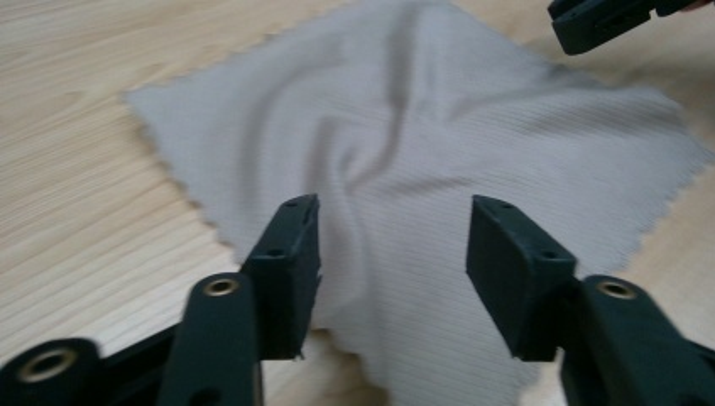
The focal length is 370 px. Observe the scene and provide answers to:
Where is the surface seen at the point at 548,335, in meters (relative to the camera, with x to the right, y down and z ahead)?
(0.038, 0.026, 0.072)

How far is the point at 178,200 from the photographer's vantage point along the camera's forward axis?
6.91 inches

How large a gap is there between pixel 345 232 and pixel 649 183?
15.8 centimetres

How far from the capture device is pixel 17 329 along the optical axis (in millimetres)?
140

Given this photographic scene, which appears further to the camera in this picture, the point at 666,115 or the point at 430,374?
the point at 666,115

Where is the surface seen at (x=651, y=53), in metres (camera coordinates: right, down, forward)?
(0.204, -0.104, 0.252)

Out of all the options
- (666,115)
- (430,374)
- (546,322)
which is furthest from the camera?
(666,115)

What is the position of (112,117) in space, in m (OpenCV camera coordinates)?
(-0.140, -0.049, 0.208)

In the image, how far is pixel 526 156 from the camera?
0.194m

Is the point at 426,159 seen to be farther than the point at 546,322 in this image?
Yes

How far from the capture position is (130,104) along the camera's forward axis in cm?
21.4

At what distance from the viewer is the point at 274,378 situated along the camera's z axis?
13.1 centimetres

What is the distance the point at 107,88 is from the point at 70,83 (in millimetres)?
25

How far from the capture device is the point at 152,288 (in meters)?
0.150

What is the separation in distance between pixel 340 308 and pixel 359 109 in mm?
119

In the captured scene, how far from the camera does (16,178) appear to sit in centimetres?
18.2

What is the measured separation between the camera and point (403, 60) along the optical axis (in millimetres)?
242

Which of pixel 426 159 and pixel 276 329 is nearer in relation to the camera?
pixel 276 329

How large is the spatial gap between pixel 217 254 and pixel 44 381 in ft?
0.361

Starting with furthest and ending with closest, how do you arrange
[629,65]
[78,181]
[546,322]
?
[629,65] → [78,181] → [546,322]

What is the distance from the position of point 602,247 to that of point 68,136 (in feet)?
0.906

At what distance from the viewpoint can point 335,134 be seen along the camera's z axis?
20.2 cm

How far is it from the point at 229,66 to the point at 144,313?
16.0 centimetres
